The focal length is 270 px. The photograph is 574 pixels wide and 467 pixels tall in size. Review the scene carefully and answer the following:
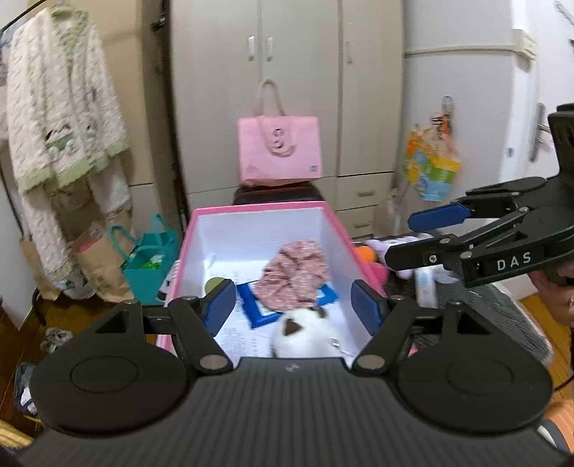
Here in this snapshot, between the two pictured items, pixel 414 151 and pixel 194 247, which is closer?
pixel 194 247

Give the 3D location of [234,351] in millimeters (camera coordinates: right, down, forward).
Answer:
(-68, 158, 297)

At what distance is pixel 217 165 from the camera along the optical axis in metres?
1.076

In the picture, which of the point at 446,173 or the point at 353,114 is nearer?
the point at 446,173

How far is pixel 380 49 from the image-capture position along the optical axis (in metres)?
0.995

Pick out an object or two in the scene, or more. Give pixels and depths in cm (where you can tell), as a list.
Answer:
- white plush toy (303,337): 24.2 cm
- green ball (212,285)
- pink floral scrunchie (295,275): 35.1 cm
- pink box (332,220): 38.2 cm

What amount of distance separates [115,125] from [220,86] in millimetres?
448

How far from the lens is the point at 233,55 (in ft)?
2.880

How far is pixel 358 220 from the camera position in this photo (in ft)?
4.684

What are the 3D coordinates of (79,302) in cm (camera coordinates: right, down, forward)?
(-116.5, 44.2, 109.3)

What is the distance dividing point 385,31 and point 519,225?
1265 mm

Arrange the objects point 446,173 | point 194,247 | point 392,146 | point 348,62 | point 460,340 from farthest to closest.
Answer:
point 392,146
point 348,62
point 446,173
point 194,247
point 460,340

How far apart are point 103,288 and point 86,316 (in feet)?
1.181

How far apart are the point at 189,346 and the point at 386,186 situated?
4.693 ft

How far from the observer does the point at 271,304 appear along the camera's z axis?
0.333m

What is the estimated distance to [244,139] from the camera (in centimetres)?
97.1

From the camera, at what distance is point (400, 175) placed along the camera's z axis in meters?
1.304

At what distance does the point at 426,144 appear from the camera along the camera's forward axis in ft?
3.008
